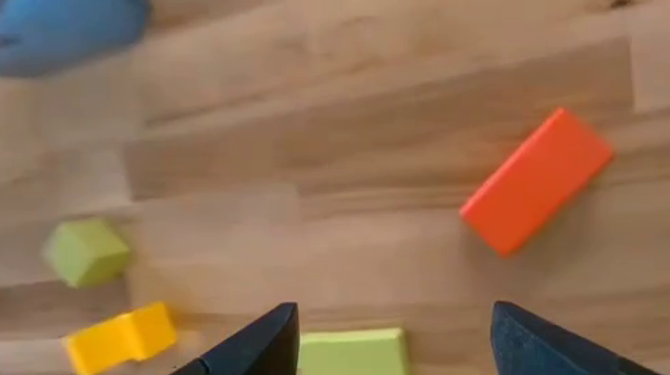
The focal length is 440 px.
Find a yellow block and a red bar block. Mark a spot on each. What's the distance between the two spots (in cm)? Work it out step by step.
Yellow block: at (130, 337), depth ≈ 27.0 cm
Red bar block: at (556, 161), depth ≈ 18.3 cm
Difference in the image plane ≈ 24.2 cm
Depth difference = 27.0 − 18.3 = 8.7 cm
Straight-line distance = √(difference in the image plane² + depth difference²) = √(24.2² + 8.7²) = 25.7 cm
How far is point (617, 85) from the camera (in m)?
0.196
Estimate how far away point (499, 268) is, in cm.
22.6
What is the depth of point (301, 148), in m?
0.246
